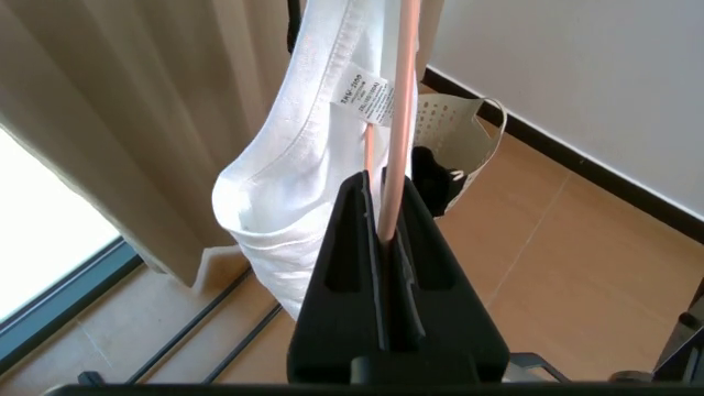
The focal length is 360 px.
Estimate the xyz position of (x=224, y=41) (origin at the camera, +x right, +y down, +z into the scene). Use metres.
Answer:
(-0.248, -0.315, 0.713)

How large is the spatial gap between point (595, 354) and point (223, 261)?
119.3 centimetres

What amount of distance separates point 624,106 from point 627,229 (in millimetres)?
453

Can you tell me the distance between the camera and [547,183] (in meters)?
1.388

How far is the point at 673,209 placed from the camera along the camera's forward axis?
121.0 cm

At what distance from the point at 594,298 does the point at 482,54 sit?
36.67 inches

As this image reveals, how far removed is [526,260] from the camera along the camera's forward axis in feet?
3.976

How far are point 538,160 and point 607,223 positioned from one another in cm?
34.2

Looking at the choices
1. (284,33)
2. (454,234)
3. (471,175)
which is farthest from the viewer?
(454,234)

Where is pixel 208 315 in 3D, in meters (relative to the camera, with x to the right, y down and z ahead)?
(-0.441, 0.366, 1.120)

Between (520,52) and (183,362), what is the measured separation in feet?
4.854

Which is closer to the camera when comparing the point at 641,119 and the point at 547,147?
the point at 641,119

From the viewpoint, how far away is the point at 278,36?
0.838 meters

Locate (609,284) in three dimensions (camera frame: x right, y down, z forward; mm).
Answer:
(856, 282, 1163)

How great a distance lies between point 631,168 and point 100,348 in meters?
1.814

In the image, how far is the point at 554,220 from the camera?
4.249 ft

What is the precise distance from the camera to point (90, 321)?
110.7 centimetres

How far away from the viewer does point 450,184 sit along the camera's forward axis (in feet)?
3.211

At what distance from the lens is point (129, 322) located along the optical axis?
1.104 meters

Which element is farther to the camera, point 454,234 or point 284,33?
point 454,234

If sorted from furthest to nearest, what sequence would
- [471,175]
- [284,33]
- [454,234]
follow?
[454,234], [471,175], [284,33]

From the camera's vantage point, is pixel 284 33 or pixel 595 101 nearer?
pixel 284 33

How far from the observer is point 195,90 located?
78.8cm
